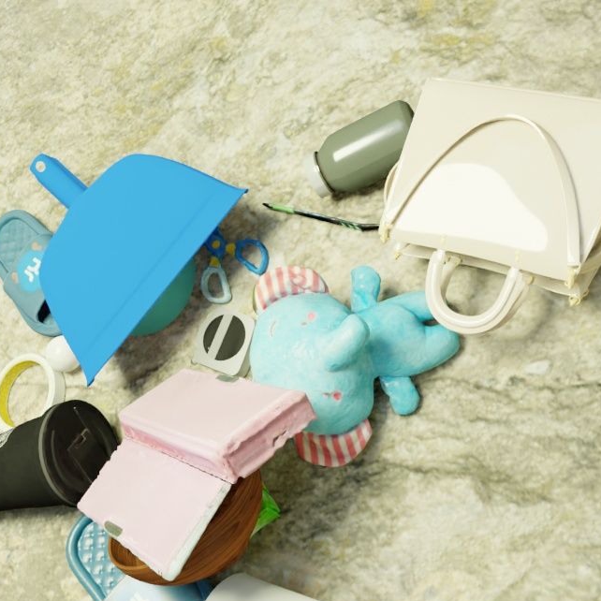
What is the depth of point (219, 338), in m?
0.843
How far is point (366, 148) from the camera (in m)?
0.776
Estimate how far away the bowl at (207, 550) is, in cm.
72.7
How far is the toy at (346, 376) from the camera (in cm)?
73.7
